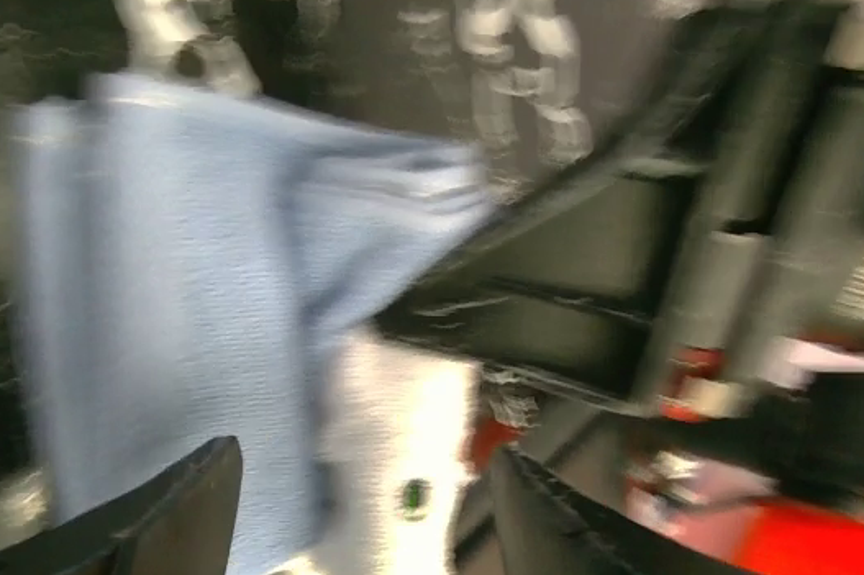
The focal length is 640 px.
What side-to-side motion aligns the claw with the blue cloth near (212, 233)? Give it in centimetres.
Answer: Left: 3.6 cm.
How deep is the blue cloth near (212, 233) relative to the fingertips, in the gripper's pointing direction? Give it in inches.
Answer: 1.5 in.
